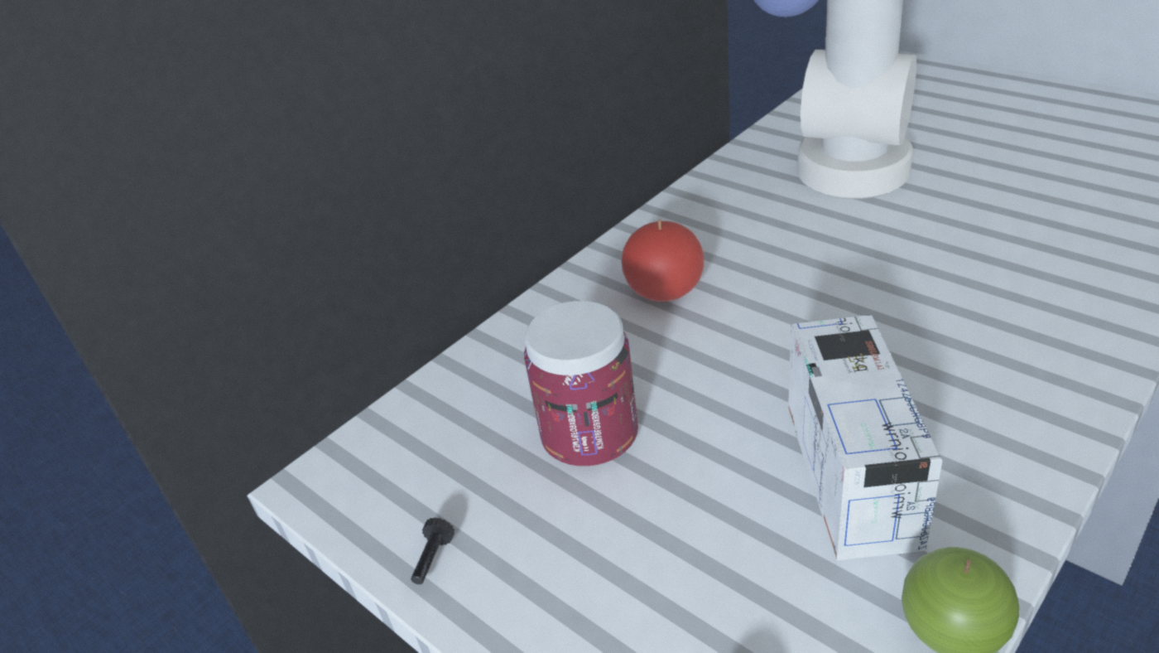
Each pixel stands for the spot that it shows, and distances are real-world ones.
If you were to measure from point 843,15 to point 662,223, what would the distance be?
284 mm

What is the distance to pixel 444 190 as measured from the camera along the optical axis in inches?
45.26

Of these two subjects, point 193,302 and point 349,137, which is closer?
point 193,302

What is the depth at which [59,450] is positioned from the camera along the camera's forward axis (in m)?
2.167

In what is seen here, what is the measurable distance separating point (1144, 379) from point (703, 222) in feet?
1.477

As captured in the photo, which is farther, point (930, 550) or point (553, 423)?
point (553, 423)

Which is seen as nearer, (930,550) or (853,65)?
(930,550)

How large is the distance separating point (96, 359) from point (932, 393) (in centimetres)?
77.9

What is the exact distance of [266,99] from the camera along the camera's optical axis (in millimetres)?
924

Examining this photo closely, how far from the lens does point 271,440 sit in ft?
3.533

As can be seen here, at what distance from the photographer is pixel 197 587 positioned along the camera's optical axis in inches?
70.43

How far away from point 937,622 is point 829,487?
0.118 metres

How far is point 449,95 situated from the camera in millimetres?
1104

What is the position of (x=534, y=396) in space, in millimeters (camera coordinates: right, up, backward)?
(-36, -55, -712)

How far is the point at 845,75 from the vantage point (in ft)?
3.105

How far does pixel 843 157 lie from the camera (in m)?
1.006

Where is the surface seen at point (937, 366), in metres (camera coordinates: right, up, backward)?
(0.310, -0.035, -0.780)
